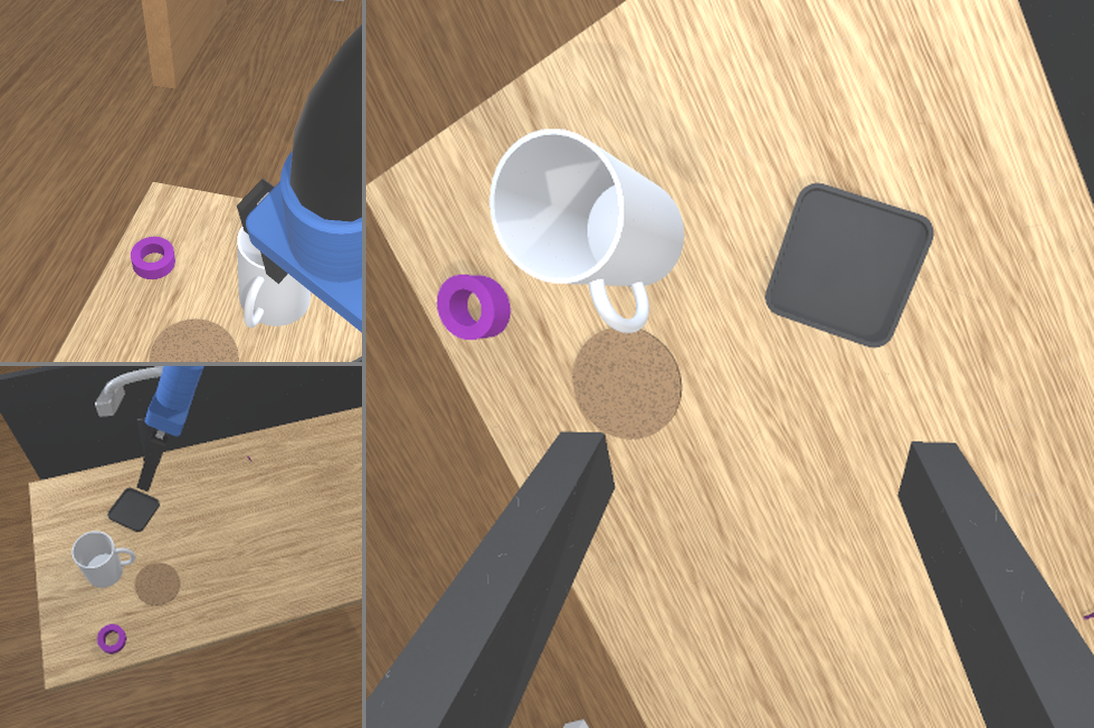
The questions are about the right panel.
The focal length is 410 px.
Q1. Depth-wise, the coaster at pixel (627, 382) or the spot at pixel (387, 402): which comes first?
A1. The coaster at pixel (627, 382)

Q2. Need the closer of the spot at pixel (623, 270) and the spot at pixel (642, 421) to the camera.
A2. The spot at pixel (623, 270)

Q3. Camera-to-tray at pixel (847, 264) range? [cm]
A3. Approx. 30.6 cm

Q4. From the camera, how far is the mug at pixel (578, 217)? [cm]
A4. Approx. 33.4 cm

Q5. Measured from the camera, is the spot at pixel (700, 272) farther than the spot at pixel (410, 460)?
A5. Nope

